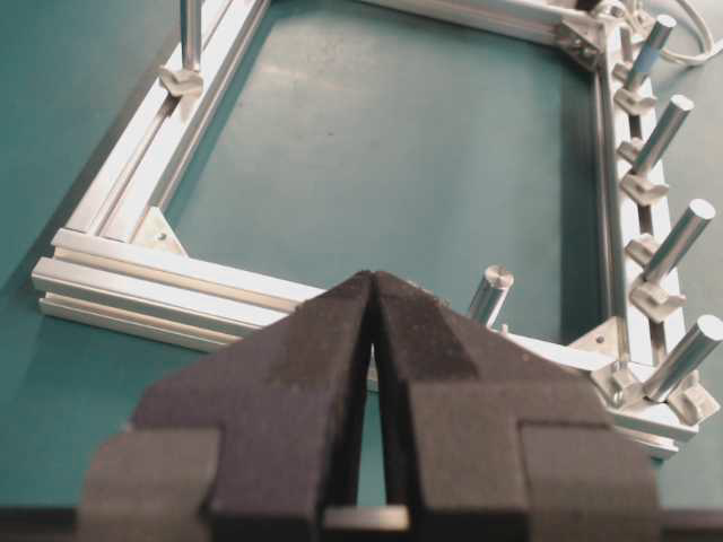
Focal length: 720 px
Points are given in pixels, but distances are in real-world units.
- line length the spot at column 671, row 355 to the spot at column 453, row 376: 24.9 cm
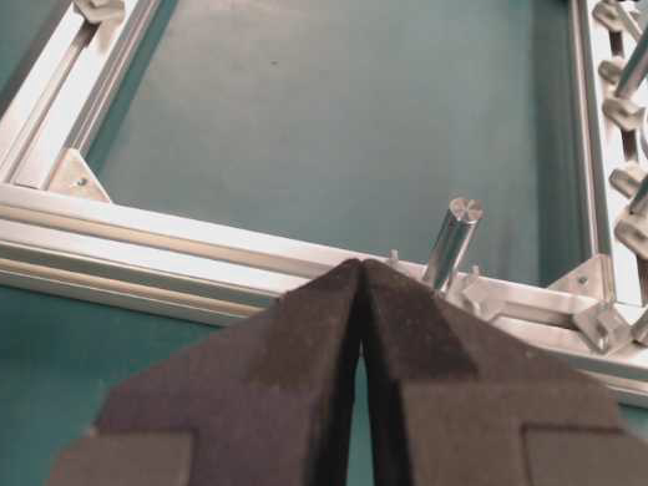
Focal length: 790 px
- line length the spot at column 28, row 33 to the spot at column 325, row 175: 18.0 cm
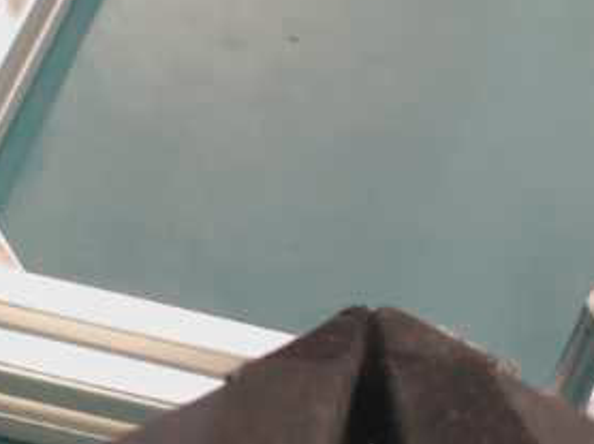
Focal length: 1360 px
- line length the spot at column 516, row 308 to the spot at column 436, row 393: 27.3 cm
